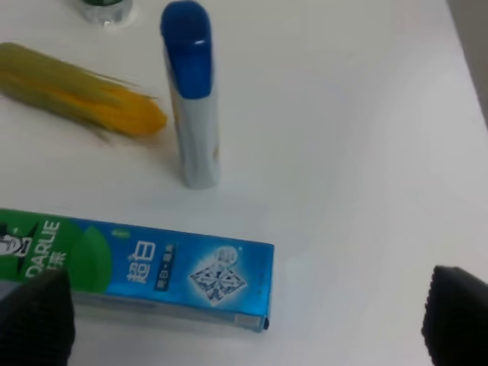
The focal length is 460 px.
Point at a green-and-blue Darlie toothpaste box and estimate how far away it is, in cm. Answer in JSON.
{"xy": [165, 272], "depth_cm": 34.5}
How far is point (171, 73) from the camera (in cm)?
30.6
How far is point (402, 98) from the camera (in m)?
0.51
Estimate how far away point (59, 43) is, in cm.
52.2
